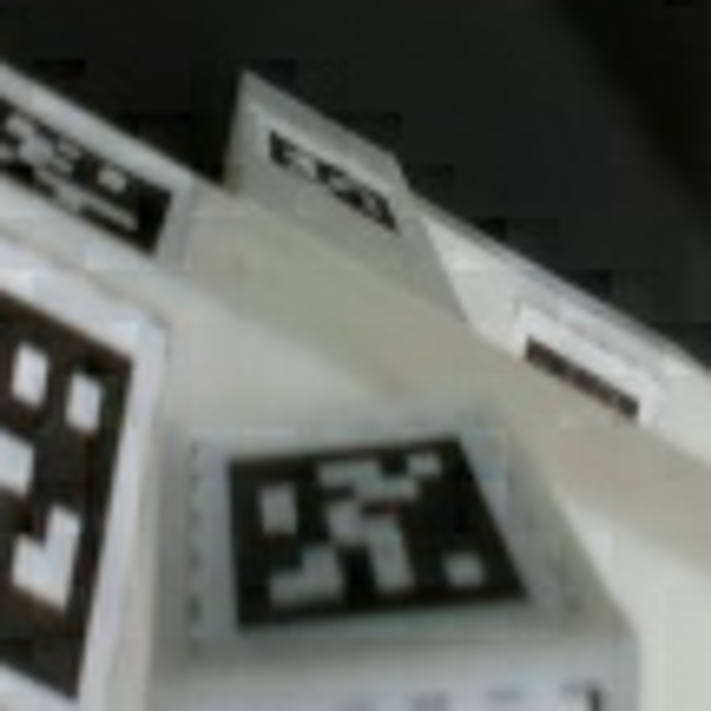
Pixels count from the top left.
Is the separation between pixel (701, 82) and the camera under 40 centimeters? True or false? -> True
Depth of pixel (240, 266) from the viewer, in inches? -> Around 4.0 inches
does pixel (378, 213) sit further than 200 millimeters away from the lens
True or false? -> False
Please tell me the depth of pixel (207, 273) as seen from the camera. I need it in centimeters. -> Around 9.8 centimeters
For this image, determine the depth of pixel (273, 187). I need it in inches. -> Around 5.8 inches
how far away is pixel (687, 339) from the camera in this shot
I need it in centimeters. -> Around 20.6 centimeters
